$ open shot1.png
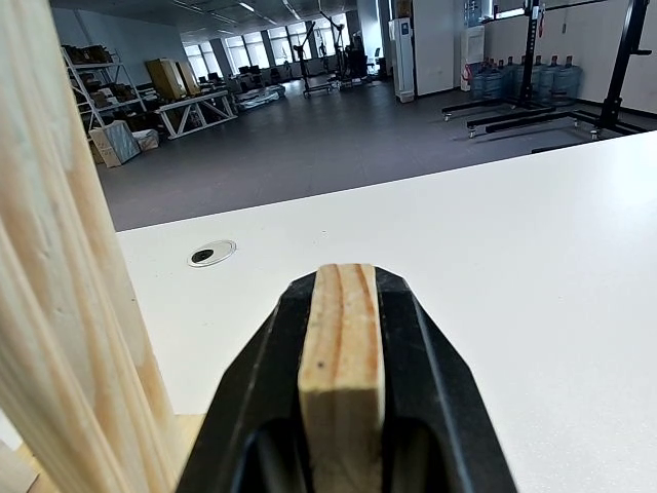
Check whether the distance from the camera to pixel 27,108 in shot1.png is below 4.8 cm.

nope

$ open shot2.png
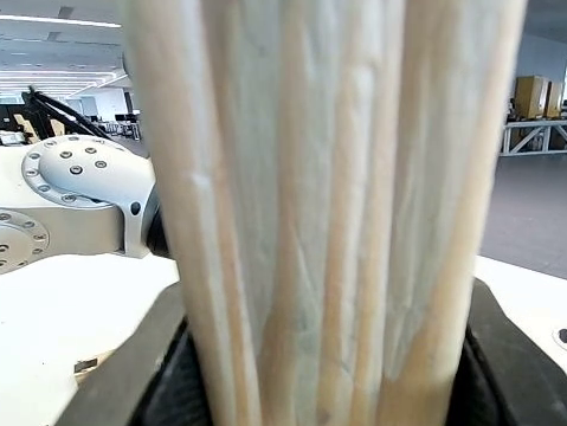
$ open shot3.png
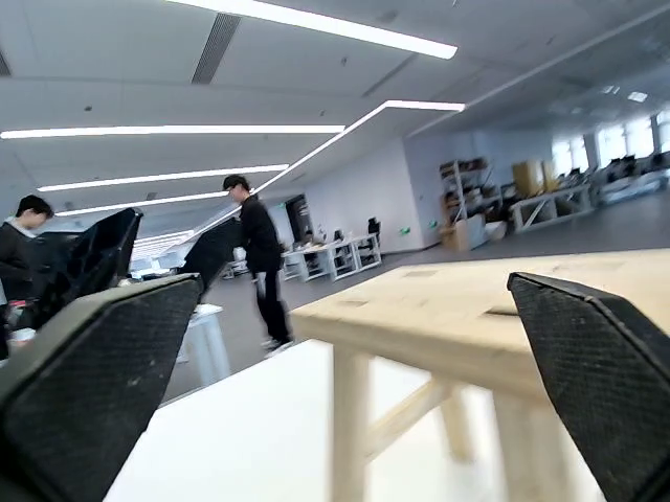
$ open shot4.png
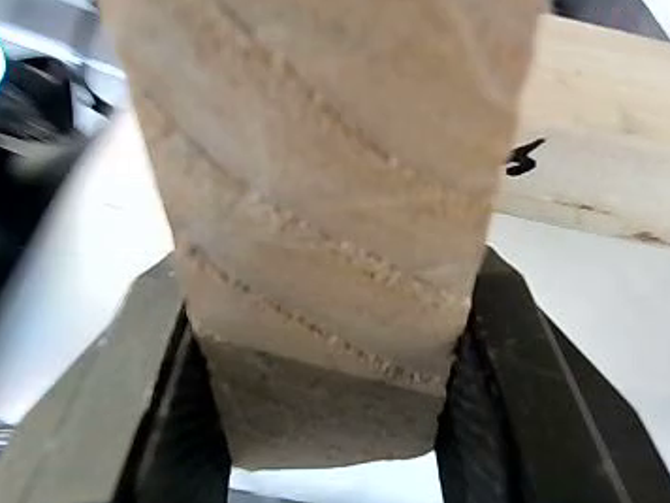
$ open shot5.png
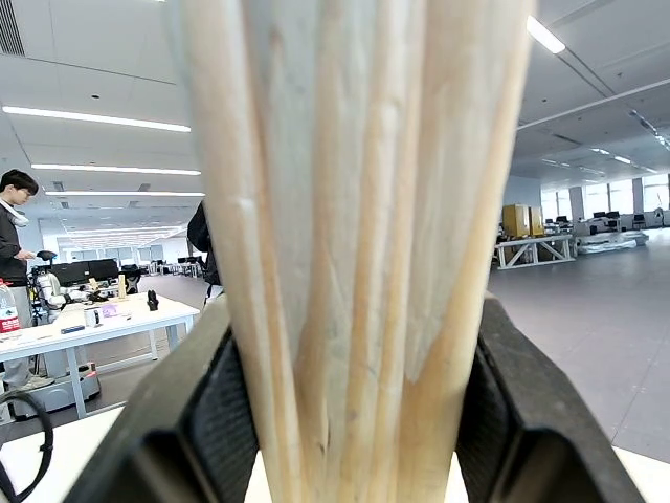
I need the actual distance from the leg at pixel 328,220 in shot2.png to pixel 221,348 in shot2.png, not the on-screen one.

The real-world distance between the leg at pixel 328,220 in shot2.png and pixel 221,348 in shot2.png is approximately 2.9 cm.

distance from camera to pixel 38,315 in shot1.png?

Pixel 38,315 in shot1.png appears at a camera distance of 7.5 cm.

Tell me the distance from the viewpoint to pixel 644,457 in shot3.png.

The image puts pixel 644,457 in shot3.png at a depth of 5.4 cm.

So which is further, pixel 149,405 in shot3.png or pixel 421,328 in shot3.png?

Looking at pixel 149,405 in shot3.png and pixel 421,328 in shot3.png, the one further back is pixel 421,328 in shot3.png.

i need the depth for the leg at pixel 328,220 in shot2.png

Relative to the camera, the leg at pixel 328,220 in shot2.png sits at a depth of 5.5 cm.

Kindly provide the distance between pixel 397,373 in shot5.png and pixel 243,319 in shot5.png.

distance from pixel 397,373 in shot5.png to pixel 243,319 in shot5.png is roughly 3.2 cm

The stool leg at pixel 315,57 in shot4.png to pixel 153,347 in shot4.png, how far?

In the real scene, the stool leg at pixel 315,57 in shot4.png and pixel 153,347 in shot4.png are separated by 3.6 cm, point to point.

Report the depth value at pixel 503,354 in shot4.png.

The camera depth at pixel 503,354 in shot4.png is 6.2 cm.

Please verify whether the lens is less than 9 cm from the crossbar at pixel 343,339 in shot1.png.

yep

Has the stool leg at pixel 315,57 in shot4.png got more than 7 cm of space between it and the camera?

nope

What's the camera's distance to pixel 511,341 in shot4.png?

Along the camera's viewing axis, pixel 511,341 in shot4.png is 6.4 cm out.

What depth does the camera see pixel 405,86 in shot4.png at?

Relative to the camera, pixel 405,86 in shot4.png sits at a depth of 5.3 cm.

